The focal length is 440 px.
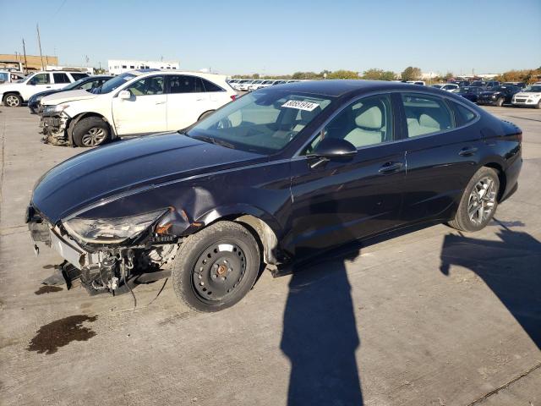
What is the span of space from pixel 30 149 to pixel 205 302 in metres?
8.21

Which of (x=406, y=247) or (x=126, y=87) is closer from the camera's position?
(x=406, y=247)

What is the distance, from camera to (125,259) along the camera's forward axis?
2988 mm

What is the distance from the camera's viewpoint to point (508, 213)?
588 centimetres

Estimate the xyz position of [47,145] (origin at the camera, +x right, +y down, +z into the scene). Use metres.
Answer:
(-5.17, -1.35, 10.22)

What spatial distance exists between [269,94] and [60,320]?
2.77 meters

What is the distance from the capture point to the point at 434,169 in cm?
427

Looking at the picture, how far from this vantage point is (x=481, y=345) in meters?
3.05

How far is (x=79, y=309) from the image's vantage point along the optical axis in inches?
134

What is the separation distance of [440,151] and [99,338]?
3448 mm

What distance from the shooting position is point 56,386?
102 inches

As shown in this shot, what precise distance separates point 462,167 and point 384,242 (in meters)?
1.12

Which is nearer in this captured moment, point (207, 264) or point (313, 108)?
point (207, 264)

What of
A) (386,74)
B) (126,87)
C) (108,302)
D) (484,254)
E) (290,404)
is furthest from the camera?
(386,74)

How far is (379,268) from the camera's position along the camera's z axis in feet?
13.7

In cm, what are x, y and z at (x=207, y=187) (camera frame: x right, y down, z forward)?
(-44, -11, 311)

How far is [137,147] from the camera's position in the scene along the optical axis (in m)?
3.96

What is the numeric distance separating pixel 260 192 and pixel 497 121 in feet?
11.1

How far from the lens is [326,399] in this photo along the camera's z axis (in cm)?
251

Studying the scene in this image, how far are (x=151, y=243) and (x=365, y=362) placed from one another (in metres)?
1.60

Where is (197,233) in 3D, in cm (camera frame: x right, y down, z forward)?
(-52, 22, 310)

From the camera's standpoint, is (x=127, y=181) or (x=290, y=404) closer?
(x=290, y=404)

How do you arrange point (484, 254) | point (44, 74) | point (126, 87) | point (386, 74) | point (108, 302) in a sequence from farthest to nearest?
point (386, 74)
point (44, 74)
point (126, 87)
point (484, 254)
point (108, 302)
